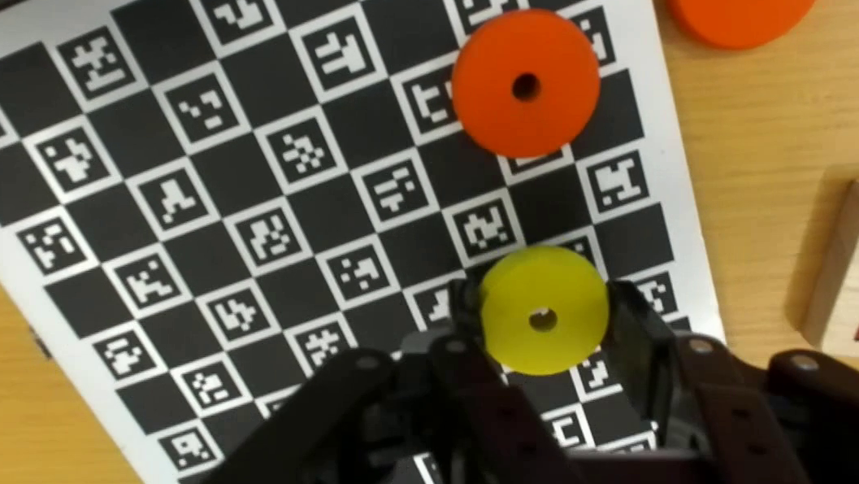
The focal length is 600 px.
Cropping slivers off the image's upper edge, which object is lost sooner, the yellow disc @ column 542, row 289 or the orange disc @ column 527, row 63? the orange disc
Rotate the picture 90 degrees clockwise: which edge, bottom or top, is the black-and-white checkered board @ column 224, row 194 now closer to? top
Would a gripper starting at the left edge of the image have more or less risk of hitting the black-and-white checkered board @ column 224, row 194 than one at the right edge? more
